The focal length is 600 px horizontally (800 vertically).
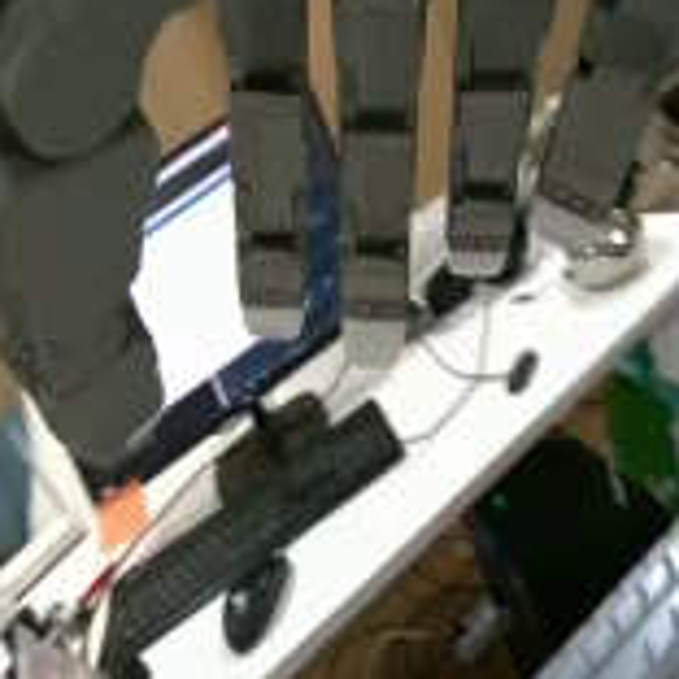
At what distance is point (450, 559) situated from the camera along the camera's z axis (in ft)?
5.612

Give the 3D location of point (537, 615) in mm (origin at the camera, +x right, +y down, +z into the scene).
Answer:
(314, 330, 943)

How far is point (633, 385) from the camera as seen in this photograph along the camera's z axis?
51.30 inches

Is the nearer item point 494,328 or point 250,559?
point 250,559

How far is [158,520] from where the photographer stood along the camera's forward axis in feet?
3.371

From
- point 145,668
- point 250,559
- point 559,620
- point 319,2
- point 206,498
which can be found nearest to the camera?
point 145,668

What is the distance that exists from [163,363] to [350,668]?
959 millimetres

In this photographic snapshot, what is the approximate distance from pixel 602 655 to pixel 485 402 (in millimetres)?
431

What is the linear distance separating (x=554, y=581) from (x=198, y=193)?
2.336 ft

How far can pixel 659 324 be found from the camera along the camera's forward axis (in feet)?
2.656

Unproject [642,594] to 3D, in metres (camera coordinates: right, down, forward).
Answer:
(0.196, 0.124, 0.384)

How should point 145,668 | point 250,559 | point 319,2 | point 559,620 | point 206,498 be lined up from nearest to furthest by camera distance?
point 145,668
point 250,559
point 559,620
point 206,498
point 319,2

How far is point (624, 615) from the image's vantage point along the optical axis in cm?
37.8

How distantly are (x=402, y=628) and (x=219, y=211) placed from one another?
1.050m

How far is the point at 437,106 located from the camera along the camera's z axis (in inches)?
107.32

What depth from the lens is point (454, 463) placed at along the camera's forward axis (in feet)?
2.367

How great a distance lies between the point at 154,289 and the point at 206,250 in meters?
0.094

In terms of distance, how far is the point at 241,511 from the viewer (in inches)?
34.24

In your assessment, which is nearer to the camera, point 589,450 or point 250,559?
point 250,559

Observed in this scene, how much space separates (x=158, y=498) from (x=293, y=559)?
45.0cm

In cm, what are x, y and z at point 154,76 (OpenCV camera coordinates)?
(-78.1, -83.9, 250.6)

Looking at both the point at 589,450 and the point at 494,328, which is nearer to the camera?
the point at 494,328

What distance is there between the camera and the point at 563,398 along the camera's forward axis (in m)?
0.721
